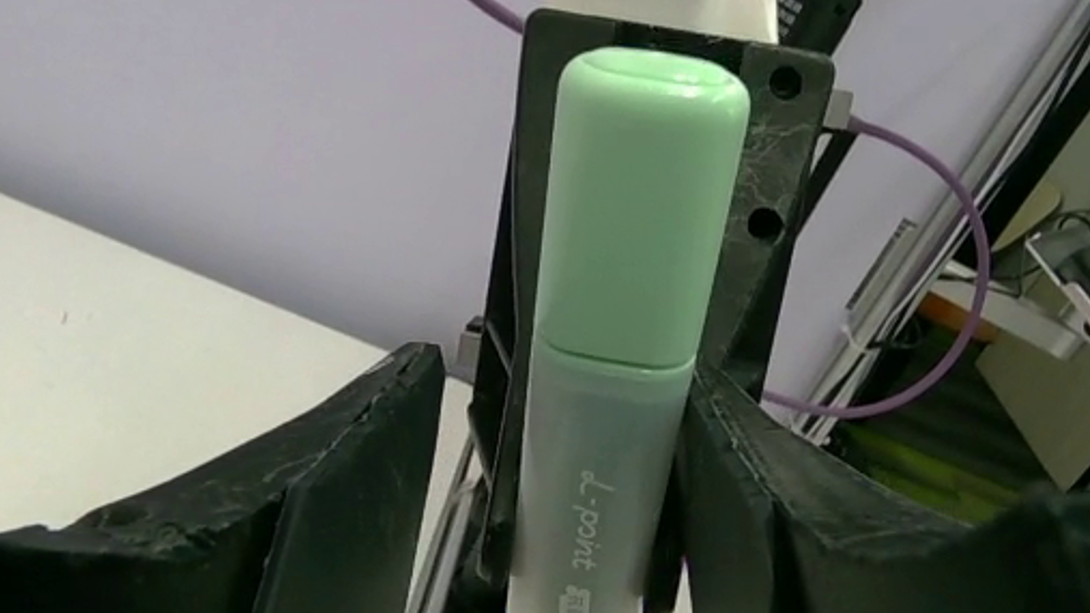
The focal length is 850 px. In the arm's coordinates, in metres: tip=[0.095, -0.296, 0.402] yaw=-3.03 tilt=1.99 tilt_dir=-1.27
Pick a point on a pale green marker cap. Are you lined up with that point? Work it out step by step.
Pale green marker cap: at (650, 136)
Where the gripper would land if it went straight down: (522, 428)
Offset right in the picture: about -0.005 m (as if seen from straight overhead; perspective puts the point's pixel right of the landing spot)
Offset up in the picture: about -0.029 m (as if seen from straight overhead; perspective puts the point's pixel above the landing spot)
Picture right, in the arm's axes = (cos(yaw), sin(yaw)) = (cos(-3.03), sin(-3.03)) = (-0.994, -0.111)
Picture up, in the arm's axes = (-sin(yaw), cos(yaw)) = (0.111, -0.994)
Move = offset right * picture right + offset up * picture up = -0.005 * (-0.994, -0.111) + (-0.029) * (0.111, -0.994) = (0.002, 0.029) m
Target = tip + move = (0.095, -0.296) + (0.002, 0.029) = (0.097, -0.267) m
Distance to move = sqrt(0.002^2 + 0.029^2) = 0.029 m
Lined up (within 0.02 m)? 0.029 >= 0.02, so no
